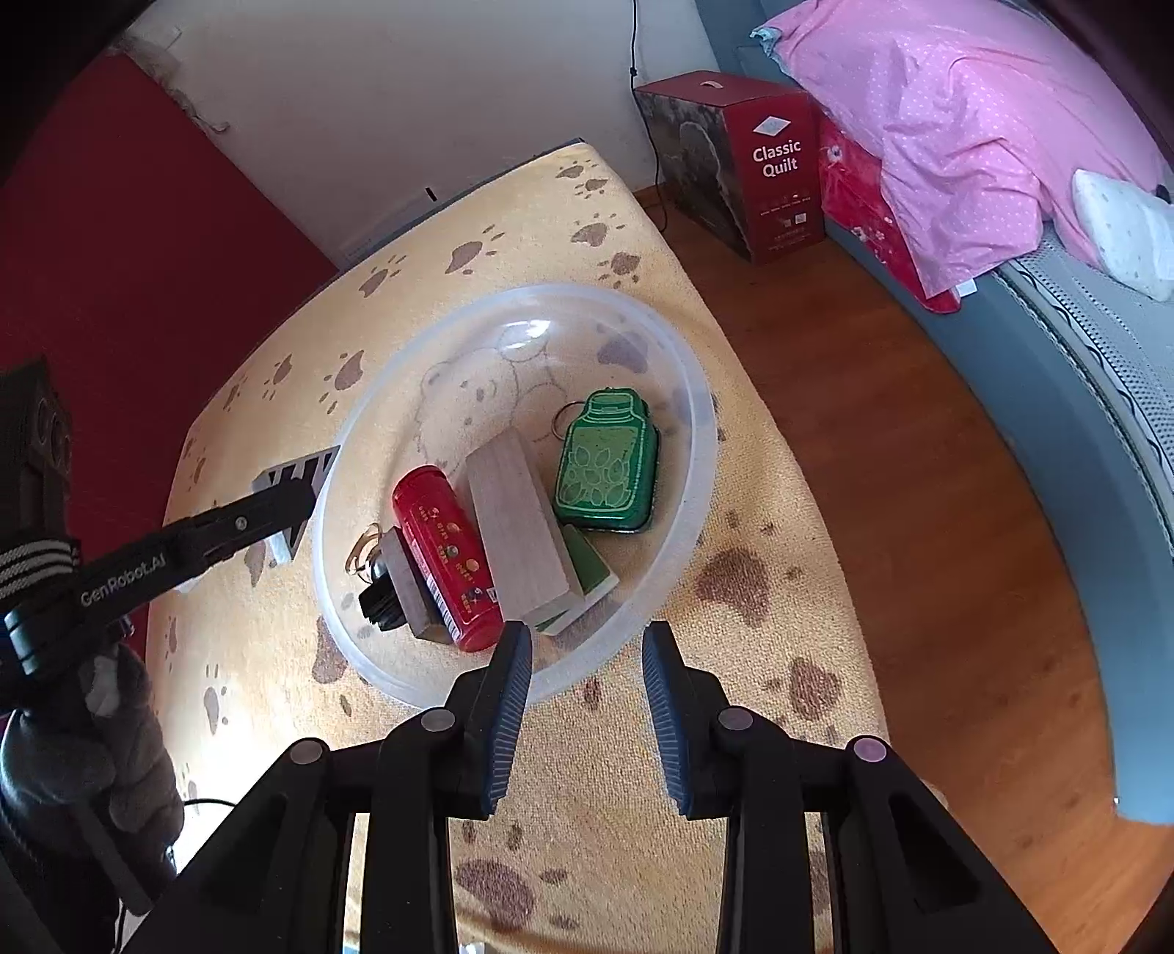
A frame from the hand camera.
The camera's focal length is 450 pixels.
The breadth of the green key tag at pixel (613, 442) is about 1.7 in.
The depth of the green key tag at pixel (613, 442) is 7.6 in.
